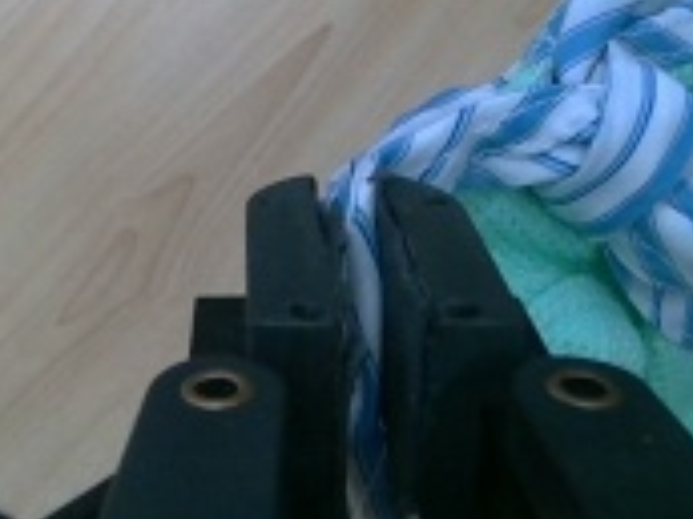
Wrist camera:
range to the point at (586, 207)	10.6 centimeters
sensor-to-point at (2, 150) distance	28.1 centimeters
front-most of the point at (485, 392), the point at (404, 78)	the point at (485, 392)
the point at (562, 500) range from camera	6.3 centimeters
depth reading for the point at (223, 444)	6.5 centimeters
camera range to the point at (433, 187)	9.4 centimeters
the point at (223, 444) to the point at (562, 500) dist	2.4 centimeters
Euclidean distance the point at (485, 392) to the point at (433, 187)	2.5 centimeters
